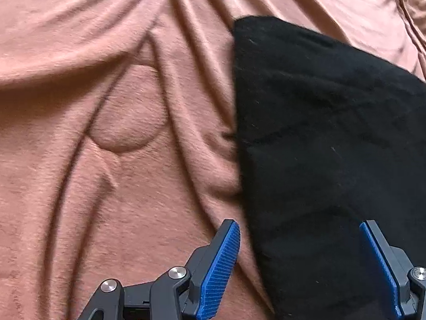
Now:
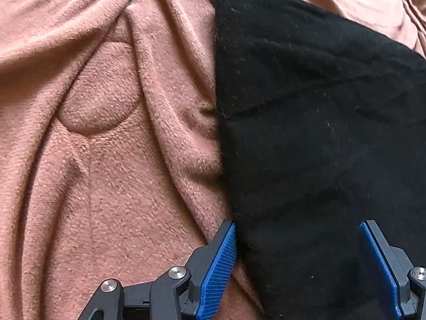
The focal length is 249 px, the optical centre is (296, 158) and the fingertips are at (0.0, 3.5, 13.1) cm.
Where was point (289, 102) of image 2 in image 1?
[299, 129]
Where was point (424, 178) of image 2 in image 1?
[420, 195]
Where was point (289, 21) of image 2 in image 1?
[301, 52]
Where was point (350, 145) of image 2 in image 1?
[353, 166]
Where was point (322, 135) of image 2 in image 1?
[328, 158]
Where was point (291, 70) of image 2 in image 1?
[302, 99]
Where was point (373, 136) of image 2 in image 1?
[374, 158]
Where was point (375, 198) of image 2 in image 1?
[374, 213]
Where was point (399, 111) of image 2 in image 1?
[398, 133]
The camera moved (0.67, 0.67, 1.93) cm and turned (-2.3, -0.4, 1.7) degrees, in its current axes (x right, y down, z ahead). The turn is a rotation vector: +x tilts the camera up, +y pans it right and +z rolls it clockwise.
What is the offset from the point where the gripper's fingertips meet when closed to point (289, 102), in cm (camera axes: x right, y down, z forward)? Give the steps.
Same point in image 1: (299, 129)
Lens distortion: small
With the camera's turn undone = (299, 129) rotated by (2.3, 0.4, -1.7) degrees = (300, 119)
Parallax in y = 119 - 102 = 17 px
Pixels from centre = 119 - 158 = -39 px
Depth = (focal length * move down - pixels from centre * move ahead) / parallax = (249 * 0.67 - (-39) * 1.93) / 17 = (166.83 - (-75.27)) / 17 = 242.1 / 17 = 14.2 cm
Right of the camera = (x - centre x) * depth / focal length = (289 - 296) * 14.2 / 249 = -0.4 cm
Down from the camera = (y - centre y) * depth / focal length = (102 - 158) * 14.2 / 249 = -3.2 cm
From the fingertips = (right, down, depth) - fingertips = (-0.4, -3.2, 14.2) - (0.0, 3.5, 13.1) = (-0.4, -6.7, 1.1) cm
Between the fingers? no
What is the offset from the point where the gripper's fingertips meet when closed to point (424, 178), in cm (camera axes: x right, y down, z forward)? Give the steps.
Same point in image 1: (420, 195)
Lens distortion: too large to triangulate
Depth ~ 18.7 cm
Right of the camera ~ 10.6 cm
Down from the camera ~ 1.7 cm
From the fingertips = (right, down, depth) - fingertips = (10.6, 1.7, 18.7) - (0.0, 3.5, 13.1) = (10.6, -1.8, 5.6) cm
Between the fingers? no
